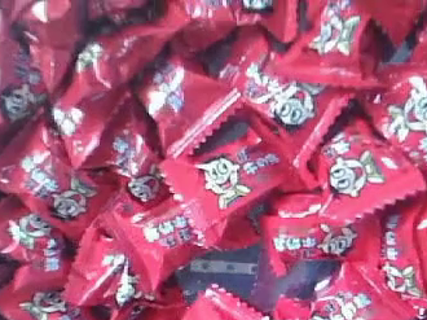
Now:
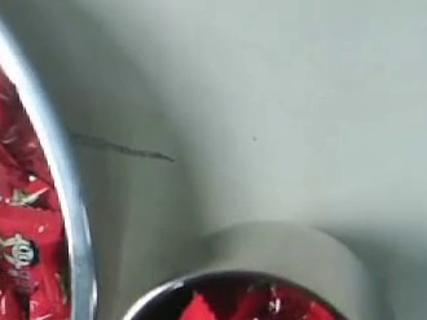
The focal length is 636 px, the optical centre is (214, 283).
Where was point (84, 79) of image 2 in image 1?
out of view
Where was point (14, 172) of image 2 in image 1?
out of view
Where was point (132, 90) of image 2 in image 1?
out of view
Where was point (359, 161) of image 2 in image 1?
out of view
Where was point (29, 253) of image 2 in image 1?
out of view
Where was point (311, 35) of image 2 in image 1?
out of view
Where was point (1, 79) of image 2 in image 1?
out of view
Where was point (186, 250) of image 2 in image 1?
out of view
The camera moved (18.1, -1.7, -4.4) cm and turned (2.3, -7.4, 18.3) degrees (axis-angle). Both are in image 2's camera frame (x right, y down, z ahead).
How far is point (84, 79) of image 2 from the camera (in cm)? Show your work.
In image 1: out of view, so can't triangulate
Depth by eye ≈ 21.2 cm
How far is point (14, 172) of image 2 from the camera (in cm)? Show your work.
In image 1: out of view, so can't triangulate
Depth by eye ≈ 20.9 cm
